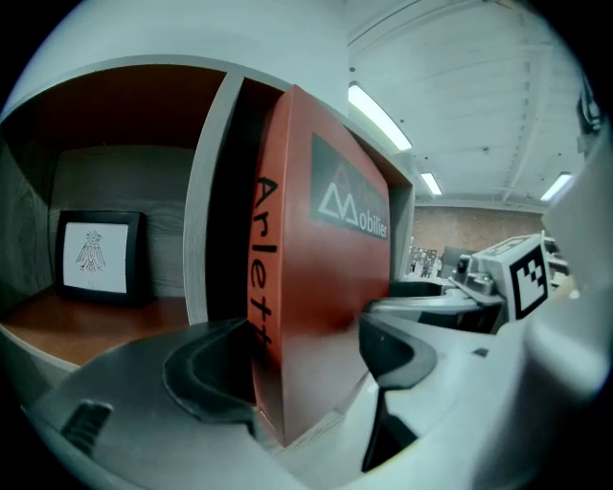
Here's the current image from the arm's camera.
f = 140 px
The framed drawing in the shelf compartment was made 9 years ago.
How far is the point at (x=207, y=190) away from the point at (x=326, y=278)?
The distance is about 0.092m.
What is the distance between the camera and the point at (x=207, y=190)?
Around 0.066m.
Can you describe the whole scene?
A gripper with dark fingertips reaches toward a grey wooden shelf unit, with a red box-like object between its fingers. A framed line drawing stands in the compartment to the left. Behind the shelf on the right is a large room with a white ceiling and bright strip lights.
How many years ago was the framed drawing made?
The framed drawing was made 9 years ago.
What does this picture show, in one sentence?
A robotic gripper is positioned around a red, box-like object with handwriting on its spine, in front of a grey shelf unit.
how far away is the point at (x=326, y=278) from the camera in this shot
The depth is 0.100m.
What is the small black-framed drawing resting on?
It is resting on the reddish-brown floor of a shelf compartment.
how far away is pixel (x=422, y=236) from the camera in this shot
Around 3.952m.
